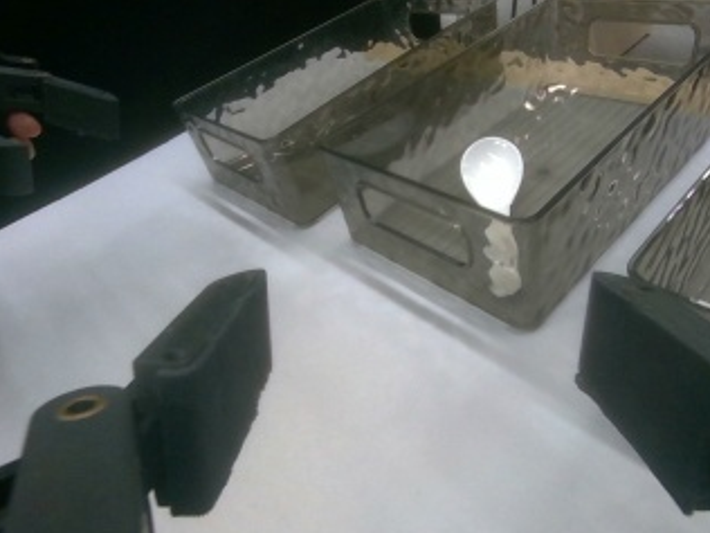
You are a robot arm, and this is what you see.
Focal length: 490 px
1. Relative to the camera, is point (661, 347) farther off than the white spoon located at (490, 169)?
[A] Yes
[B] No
B
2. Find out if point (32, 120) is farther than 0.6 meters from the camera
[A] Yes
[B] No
B
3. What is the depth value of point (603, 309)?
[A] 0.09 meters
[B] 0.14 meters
A
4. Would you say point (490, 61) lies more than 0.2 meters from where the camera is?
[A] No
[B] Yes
B
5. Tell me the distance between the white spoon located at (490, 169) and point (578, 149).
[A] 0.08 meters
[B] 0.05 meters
A
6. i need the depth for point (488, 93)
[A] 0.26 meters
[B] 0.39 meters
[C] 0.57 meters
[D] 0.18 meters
B
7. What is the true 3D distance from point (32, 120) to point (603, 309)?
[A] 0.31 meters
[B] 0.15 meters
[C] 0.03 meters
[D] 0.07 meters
A
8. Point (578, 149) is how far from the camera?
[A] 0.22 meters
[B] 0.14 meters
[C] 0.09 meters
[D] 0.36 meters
D
